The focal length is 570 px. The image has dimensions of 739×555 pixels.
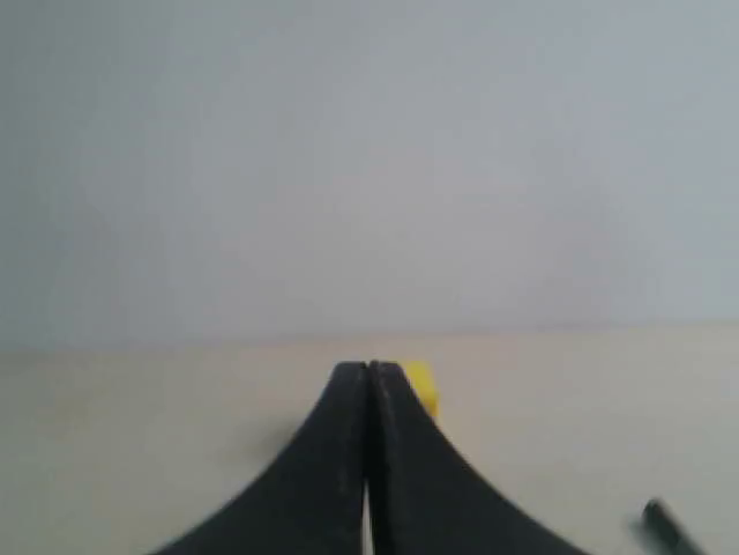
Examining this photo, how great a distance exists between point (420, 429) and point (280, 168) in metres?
0.571

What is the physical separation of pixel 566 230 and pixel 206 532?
2.279ft

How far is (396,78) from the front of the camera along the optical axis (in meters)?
0.620

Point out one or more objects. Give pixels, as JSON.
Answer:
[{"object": "yellow cube", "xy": [422, 387]}]

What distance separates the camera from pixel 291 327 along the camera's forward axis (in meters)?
0.702

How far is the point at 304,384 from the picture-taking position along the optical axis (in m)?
0.637

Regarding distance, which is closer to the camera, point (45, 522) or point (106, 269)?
point (45, 522)

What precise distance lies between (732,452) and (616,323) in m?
0.247

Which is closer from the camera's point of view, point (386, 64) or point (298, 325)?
point (386, 64)

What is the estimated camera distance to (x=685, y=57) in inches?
25.56

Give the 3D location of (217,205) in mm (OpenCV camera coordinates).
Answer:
(-169, -53, 641)

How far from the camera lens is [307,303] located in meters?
0.694

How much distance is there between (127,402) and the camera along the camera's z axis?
59.6cm

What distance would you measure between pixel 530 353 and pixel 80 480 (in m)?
0.509

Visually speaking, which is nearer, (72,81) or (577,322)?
(72,81)

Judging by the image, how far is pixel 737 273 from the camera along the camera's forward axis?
0.753 meters

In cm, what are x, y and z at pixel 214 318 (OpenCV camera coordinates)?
(-18.4, 8.0, 68.5)

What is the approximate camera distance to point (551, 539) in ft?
0.204
